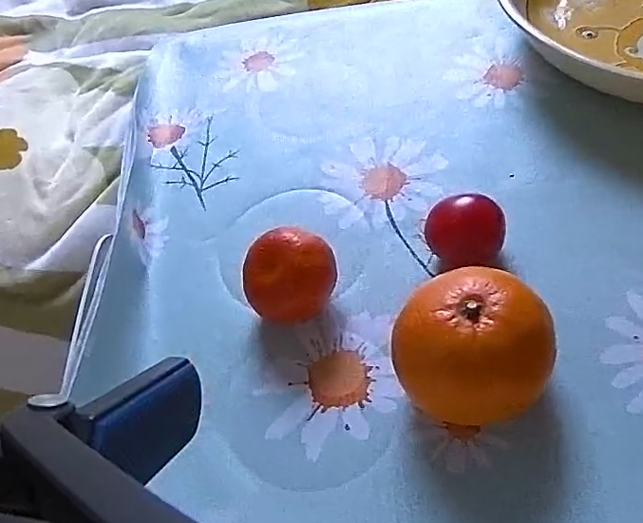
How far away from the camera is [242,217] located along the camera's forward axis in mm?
339

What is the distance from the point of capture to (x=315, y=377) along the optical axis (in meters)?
0.279

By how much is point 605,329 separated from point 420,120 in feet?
0.491

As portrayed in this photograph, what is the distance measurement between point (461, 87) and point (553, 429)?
197 mm

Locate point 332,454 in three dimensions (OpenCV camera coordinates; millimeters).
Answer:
(3, 72, 258)

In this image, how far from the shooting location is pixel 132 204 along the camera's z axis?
333 mm

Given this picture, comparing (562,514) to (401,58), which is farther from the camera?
(401,58)

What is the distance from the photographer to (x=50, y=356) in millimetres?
655

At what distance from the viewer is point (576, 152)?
322 millimetres

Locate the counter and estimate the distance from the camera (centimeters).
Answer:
(269, 114), 38.1 centimeters

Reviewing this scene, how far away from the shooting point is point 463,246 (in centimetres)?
28.4

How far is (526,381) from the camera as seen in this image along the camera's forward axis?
0.750 ft

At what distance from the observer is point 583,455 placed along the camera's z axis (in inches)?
9.25

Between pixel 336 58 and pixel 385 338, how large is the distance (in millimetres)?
190

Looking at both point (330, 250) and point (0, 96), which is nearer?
point (330, 250)

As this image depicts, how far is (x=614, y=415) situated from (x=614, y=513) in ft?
0.126

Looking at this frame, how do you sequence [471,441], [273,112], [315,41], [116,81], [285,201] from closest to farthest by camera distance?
[471,441] < [285,201] < [273,112] < [315,41] < [116,81]

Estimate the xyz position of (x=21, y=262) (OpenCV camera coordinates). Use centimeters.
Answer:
(-29.0, 0.6, 64.0)

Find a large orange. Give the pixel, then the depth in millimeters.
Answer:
(473, 344), 227 millimeters
